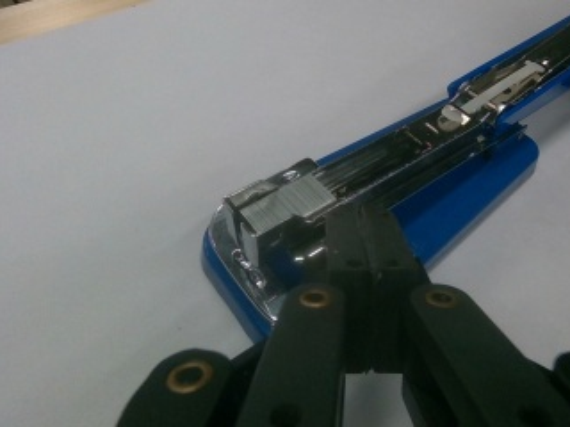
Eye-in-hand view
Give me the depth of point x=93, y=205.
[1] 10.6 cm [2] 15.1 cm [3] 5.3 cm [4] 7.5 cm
[2] 15.1 cm
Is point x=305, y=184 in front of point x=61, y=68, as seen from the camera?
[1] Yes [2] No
[1] Yes
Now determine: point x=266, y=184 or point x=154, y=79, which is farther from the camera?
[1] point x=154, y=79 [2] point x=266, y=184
[1] point x=154, y=79
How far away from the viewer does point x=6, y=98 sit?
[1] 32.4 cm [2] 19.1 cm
[2] 19.1 cm
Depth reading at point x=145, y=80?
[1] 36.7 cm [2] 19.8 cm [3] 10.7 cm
[2] 19.8 cm
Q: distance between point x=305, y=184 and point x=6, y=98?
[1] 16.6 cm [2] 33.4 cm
[1] 16.6 cm
